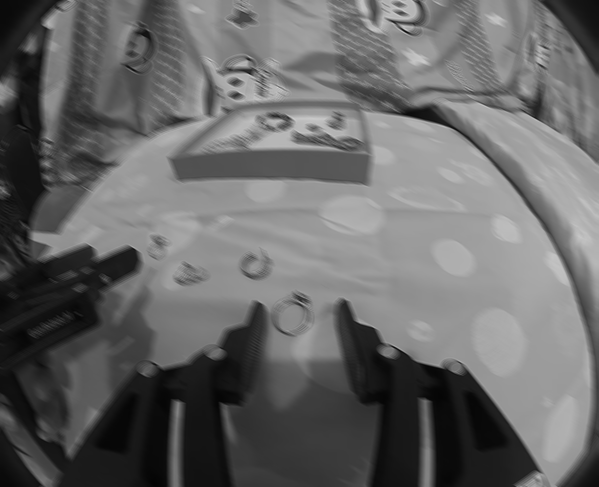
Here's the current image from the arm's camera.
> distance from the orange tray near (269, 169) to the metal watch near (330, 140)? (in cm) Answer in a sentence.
I get 9.7 cm.
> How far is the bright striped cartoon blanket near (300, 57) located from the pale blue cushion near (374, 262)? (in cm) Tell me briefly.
Straight line: 50.6 cm.
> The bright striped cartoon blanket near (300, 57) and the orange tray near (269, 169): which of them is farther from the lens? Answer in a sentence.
The bright striped cartoon blanket is the farther one.
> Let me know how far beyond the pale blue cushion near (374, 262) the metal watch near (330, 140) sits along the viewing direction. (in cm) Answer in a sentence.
The metal watch near (330, 140) is 10.9 cm farther back.
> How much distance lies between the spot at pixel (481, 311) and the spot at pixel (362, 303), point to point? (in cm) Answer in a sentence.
I get 8.3 cm.
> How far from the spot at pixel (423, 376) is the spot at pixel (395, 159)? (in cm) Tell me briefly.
approx 22.9 cm
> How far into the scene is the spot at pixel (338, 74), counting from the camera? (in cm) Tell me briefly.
Around 40.8 cm.
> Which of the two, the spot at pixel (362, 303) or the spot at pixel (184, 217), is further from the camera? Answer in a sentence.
The farther one is the spot at pixel (184, 217).
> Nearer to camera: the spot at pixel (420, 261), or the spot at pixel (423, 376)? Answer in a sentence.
The closer one is the spot at pixel (423, 376).
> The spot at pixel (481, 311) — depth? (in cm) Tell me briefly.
Estimated at 11.2 cm.
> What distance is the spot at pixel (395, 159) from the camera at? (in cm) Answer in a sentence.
Its depth is about 23.1 cm.
